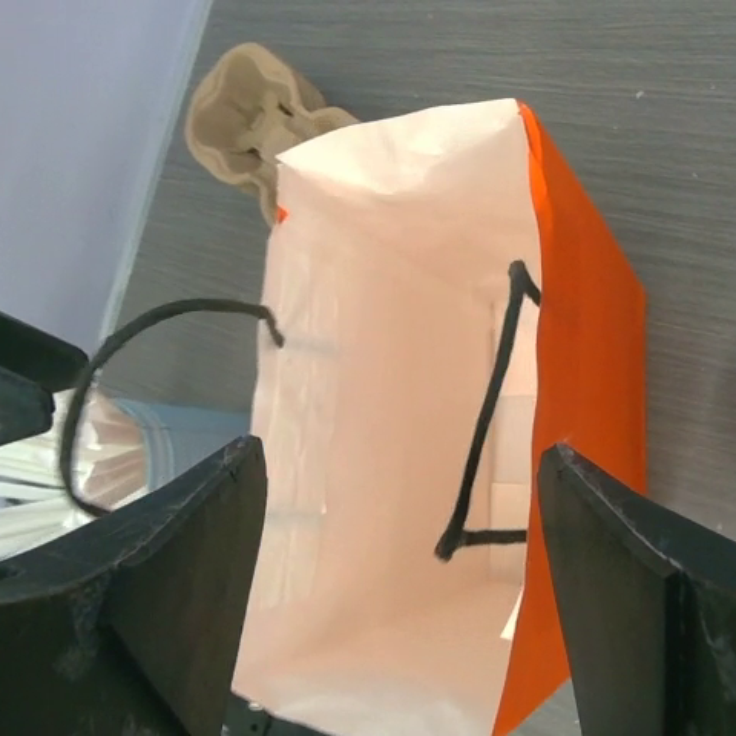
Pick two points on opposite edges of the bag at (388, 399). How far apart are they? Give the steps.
Physical span ~ 21.7 cm
Endpoints: (277, 200), (552, 691)
Span in pixels = sqrt((552 - 277)**2 + (691 - 200)**2) = 563 px
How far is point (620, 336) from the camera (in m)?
0.361
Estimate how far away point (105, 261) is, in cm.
72.3
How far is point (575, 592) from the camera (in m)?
0.113
